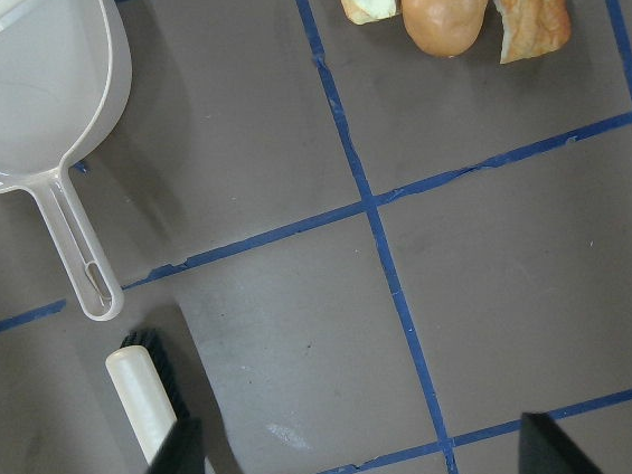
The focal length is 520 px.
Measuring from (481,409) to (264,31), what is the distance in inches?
15.38

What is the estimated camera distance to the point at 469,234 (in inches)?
17.98

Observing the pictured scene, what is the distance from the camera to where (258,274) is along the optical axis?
1.568 ft

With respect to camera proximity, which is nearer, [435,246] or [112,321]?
[435,246]

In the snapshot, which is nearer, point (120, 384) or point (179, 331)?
point (120, 384)

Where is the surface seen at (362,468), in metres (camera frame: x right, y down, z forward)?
(0.045, 0.224, 0.499)

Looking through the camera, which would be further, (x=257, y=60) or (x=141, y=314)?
(x=141, y=314)

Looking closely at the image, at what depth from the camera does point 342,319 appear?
478 mm

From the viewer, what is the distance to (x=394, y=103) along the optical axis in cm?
44.6

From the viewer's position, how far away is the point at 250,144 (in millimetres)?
461

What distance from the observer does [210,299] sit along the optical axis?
485 millimetres

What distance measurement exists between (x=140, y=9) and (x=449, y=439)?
0.478 metres

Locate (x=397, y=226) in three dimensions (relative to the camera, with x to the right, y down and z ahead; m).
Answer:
(0.072, -0.009, 0.461)

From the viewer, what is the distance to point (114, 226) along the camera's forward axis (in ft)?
1.586

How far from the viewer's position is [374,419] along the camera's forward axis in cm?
49.0

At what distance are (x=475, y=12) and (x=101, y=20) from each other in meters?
0.314

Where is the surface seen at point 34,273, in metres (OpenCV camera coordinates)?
(-0.269, 0.035, 0.497)

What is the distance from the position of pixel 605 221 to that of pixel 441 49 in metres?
0.205

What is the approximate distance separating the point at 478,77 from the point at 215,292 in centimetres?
29.9

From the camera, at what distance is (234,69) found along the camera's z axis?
0.452 metres

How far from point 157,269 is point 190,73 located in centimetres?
18.1
